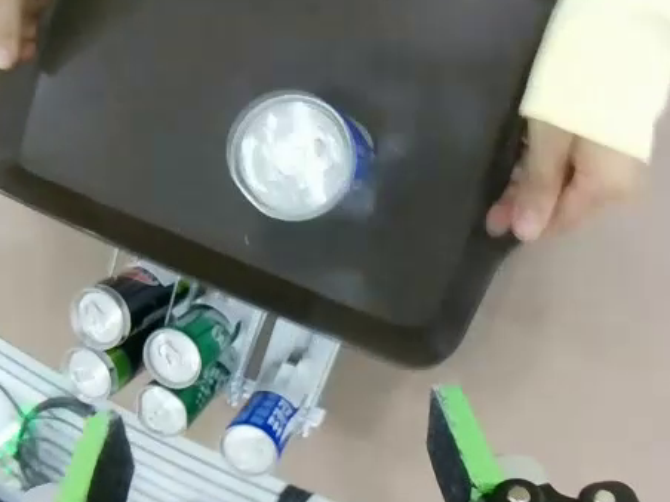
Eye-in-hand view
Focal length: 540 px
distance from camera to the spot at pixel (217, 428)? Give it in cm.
58.7 centimetres.
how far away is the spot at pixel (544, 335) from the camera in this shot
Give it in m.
0.510 metres.
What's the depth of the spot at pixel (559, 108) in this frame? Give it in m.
0.276 metres.
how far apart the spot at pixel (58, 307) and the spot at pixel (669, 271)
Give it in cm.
69.5 centimetres.
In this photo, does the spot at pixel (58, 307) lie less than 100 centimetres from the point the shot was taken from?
Yes.
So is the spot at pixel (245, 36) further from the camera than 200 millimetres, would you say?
Yes.
